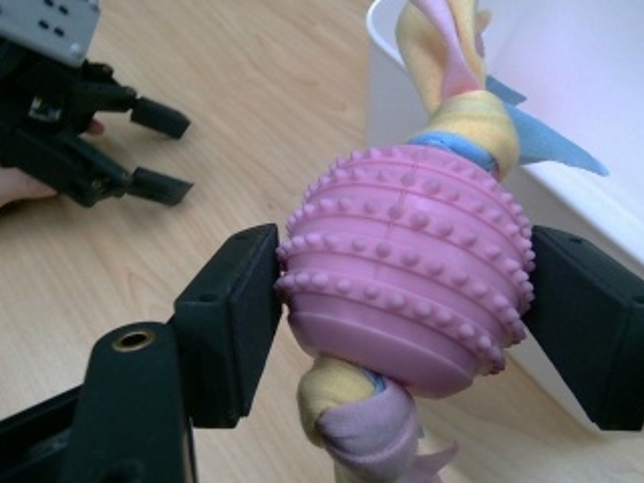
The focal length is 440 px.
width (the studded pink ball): 2.0 inches.
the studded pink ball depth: 3.0 inches.
